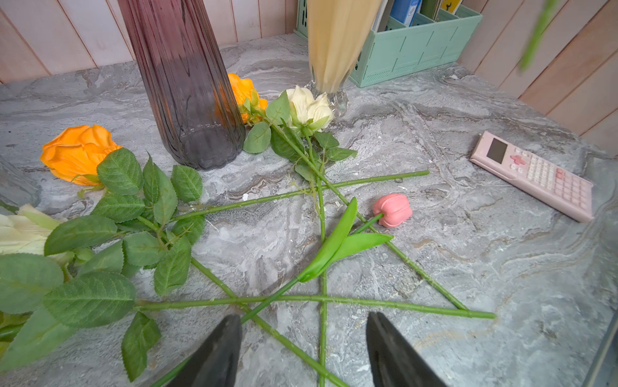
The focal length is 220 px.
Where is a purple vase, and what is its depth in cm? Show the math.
Location: (187, 84)
Opposite edges: (145, 91), (224, 65)
Span in the image = sqrt((224 - 145)**2 + (91 - 65)**2) = 83 px
Physical span ~ 8.0 cm
Distance = focal length * physical span / span in the image = 220 * 8.0 / 83 = 21.2 cm
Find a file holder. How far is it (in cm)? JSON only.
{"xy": [411, 54], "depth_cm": 43.8}
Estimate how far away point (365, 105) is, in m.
0.398
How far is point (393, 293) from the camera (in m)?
0.225
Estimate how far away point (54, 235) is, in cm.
17.5
